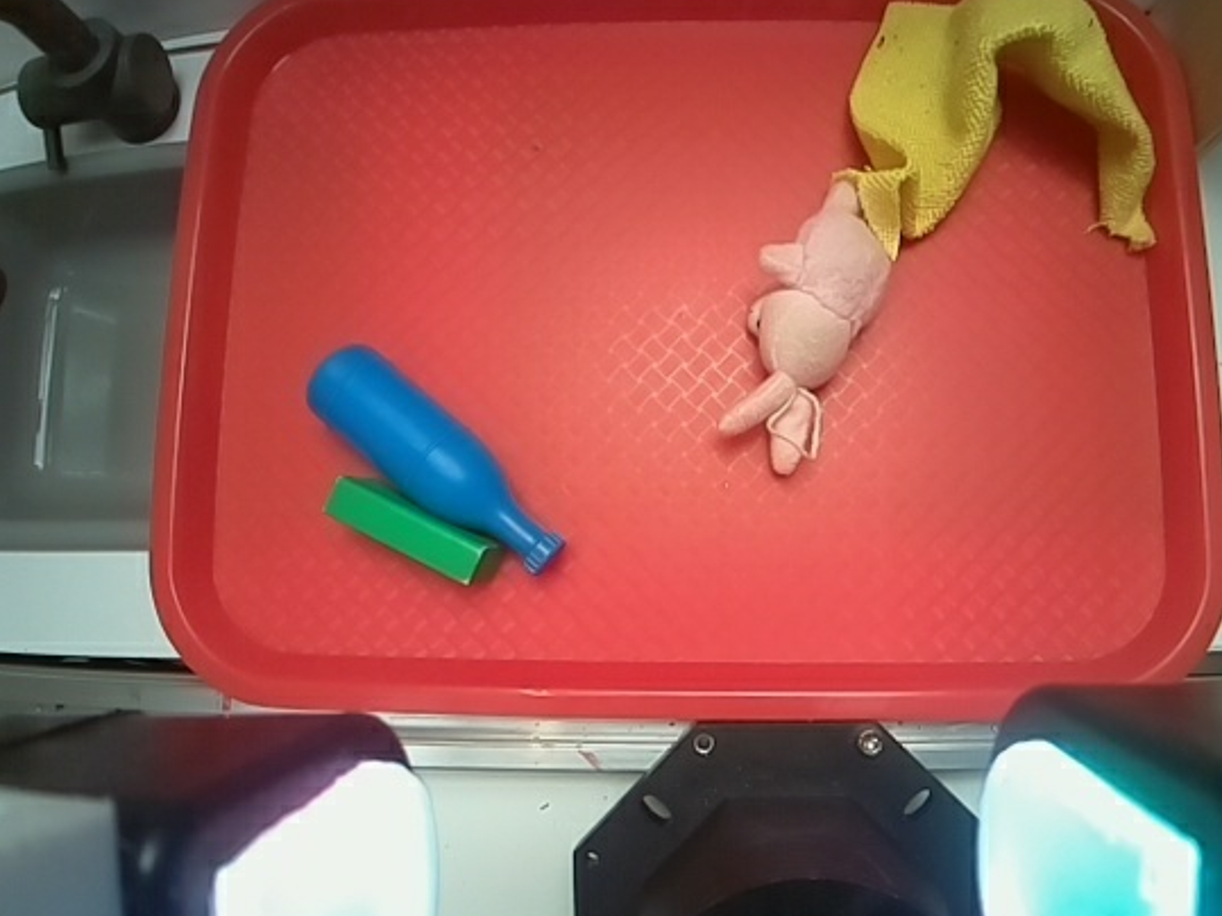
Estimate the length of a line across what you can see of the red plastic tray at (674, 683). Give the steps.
Real size: about 45.0 cm
Opposite edges: (168, 341), (1211, 341)
Size in pixels = 1211 - 168 = 1043 px
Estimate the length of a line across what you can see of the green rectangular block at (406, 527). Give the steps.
Real size: about 6.9 cm
Opposite edges: (334, 490), (481, 566)
Size in pixels = sqrt((481 - 334)^2 + (566 - 490)^2) = 165 px
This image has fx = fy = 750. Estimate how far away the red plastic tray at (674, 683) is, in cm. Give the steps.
Depth = focal length * real size / size in pixels = 750 * 45.0 / 1043 = 32.4 cm
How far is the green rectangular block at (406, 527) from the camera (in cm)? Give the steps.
Depth = focal length * real size / size in pixels = 750 * 6.9 / 165 = 31.4 cm
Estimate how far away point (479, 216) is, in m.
0.331
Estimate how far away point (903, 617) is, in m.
0.310
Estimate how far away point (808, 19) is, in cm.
33.8
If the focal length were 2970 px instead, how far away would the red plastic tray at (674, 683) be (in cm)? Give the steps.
Depth = focal length * real size / size in pixels = 2970 * 45.0 / 1043 = 128.1 cm
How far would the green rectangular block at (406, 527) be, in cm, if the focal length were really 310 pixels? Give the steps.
Depth = focal length * real size / size in pixels = 310 * 6.9 / 165 = 13.0 cm
